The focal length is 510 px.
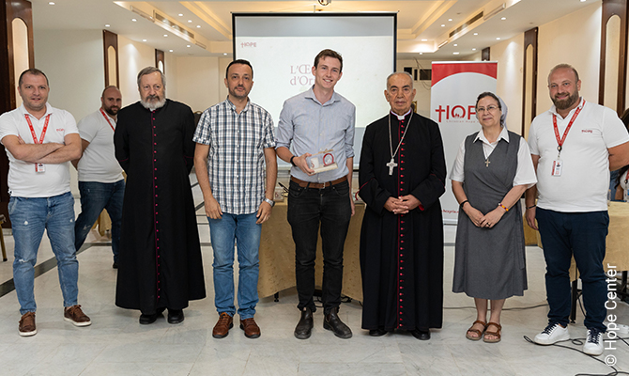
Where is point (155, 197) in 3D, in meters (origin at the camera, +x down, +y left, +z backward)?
(0.07, 1.07, -3.42)

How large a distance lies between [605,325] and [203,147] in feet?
9.38

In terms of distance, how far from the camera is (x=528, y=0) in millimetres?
8812

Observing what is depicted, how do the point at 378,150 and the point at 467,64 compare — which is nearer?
the point at 378,150

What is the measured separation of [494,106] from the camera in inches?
123

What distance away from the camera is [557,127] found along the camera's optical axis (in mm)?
3145

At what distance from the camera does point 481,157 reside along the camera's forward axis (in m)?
3.19

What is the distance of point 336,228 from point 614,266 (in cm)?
191

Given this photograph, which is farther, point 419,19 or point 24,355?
point 419,19

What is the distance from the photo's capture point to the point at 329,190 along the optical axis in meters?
3.23

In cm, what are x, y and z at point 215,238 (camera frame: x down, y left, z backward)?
(33, 64, -331)

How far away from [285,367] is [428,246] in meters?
1.15

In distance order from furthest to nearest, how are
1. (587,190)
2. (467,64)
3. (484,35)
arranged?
(484,35) → (467,64) → (587,190)

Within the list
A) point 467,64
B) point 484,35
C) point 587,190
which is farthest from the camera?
point 484,35

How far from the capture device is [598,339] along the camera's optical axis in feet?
10.2

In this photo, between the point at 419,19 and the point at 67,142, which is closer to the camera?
the point at 67,142

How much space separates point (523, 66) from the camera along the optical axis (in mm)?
12359

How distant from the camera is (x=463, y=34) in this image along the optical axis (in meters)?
12.6

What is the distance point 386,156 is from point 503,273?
104 centimetres

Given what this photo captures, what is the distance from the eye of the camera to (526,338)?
131 inches

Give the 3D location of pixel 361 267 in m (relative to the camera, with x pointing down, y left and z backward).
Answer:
(0.52, -0.31, -3.36)

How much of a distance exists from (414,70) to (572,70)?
15754 mm

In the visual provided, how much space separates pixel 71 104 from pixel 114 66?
1.29m
